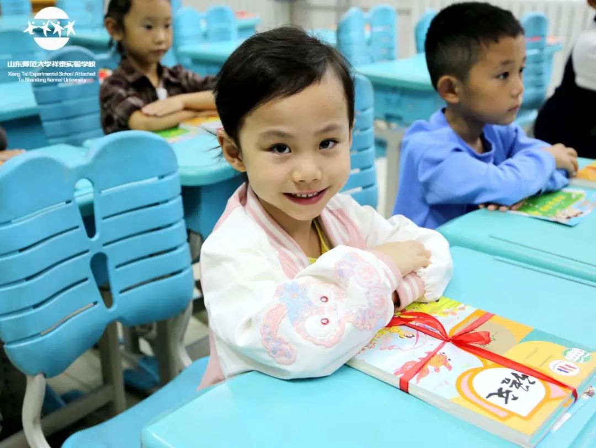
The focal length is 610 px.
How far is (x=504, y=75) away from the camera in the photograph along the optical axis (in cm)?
144

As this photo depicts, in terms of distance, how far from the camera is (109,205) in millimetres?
1165

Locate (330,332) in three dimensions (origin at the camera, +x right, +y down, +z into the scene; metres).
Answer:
(0.04, 0.13, 0.74)

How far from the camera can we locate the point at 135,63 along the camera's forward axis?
2.12 metres

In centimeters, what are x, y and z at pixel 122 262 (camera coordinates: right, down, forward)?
(-35, 8, 121)

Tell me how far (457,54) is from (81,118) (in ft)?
4.20

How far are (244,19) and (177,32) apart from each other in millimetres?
1094

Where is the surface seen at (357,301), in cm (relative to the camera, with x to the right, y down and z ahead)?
(8, 10, 76)

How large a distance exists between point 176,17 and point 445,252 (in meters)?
3.55

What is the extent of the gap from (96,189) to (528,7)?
4.62 metres

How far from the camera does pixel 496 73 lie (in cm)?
144

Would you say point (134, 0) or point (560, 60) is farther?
point (560, 60)

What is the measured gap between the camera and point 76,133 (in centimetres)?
207

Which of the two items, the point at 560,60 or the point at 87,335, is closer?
the point at 87,335

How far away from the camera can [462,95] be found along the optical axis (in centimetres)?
149

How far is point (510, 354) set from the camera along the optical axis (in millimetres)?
756

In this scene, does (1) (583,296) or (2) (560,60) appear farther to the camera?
(2) (560,60)

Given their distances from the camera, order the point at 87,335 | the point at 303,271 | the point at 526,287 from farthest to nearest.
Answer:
the point at 87,335, the point at 526,287, the point at 303,271

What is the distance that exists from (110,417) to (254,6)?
568 cm

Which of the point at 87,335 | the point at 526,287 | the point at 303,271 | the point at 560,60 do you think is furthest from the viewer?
the point at 560,60

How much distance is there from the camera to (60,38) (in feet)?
5.88

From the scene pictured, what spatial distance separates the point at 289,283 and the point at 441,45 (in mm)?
986

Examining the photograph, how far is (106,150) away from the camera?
113cm
